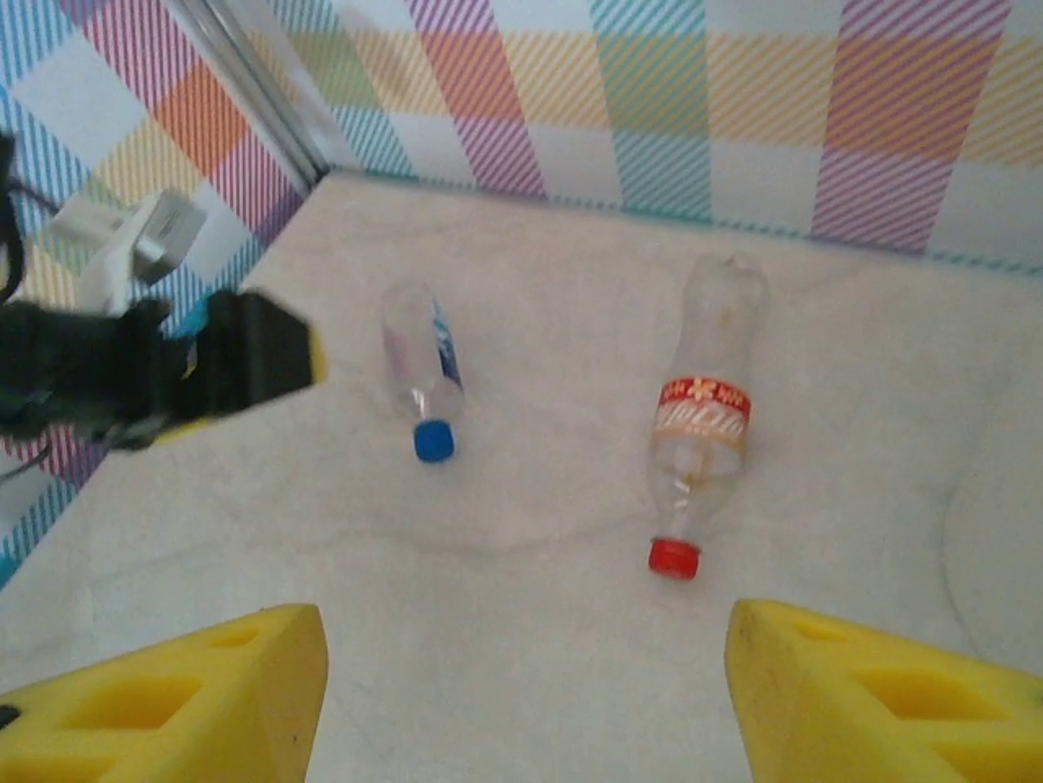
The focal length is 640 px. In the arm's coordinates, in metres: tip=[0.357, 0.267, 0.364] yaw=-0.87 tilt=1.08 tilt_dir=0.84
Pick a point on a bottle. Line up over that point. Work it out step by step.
Bottle: pixel (696, 447)
Spot straight below the gripper: (672, 781)
Offset right in the image ≈ 0.043 m
Offset up in the image ≈ 0.183 m
Image right, in the arm's axes = (cos(yaw), sin(yaw)) = (cos(-0.87), sin(-0.87)) = (0.645, -0.764)
Image up, in the arm's axes = (-sin(yaw), cos(yaw)) = (0.764, 0.645)
Move = offset right * image right + offset up * image up = 0.043 * (0.645, -0.764) + 0.183 * (0.764, 0.645) = (0.168, 0.085) m
Target = tip + move = (0.357, 0.267) + (0.168, 0.085) = (0.525, 0.352) m
Length of the move = sqrt(0.168^2 + 0.085^2) = 0.188 m
Lined up already (within 0.02 m)? 0.188 >= 0.02, so no
